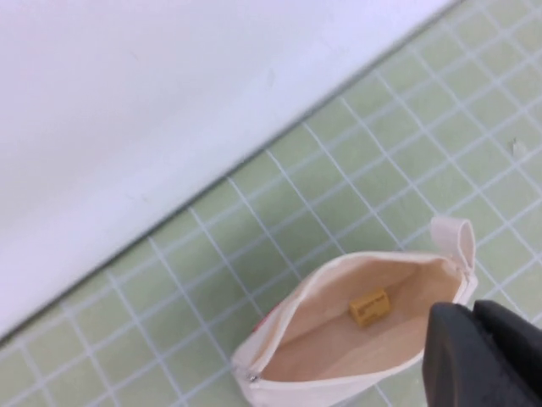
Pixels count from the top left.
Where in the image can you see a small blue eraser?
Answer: no small blue eraser visible
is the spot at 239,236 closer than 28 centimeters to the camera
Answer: no
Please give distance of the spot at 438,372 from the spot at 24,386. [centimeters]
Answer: 47.8
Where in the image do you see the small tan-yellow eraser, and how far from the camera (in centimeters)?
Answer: 370,308, 47.1 centimeters
